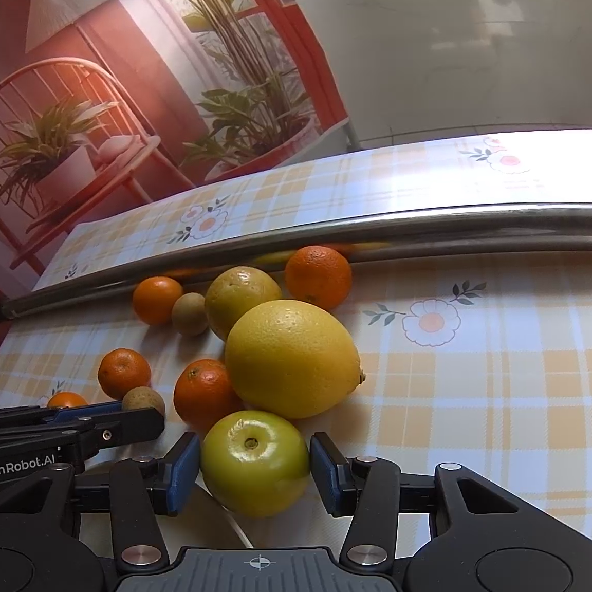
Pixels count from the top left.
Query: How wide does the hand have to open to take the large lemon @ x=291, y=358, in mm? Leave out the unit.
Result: 58
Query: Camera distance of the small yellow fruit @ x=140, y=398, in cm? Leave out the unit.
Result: 22
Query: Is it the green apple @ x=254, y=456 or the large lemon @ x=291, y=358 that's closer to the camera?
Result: green apple
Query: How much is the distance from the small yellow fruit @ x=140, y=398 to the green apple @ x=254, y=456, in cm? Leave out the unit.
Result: 11
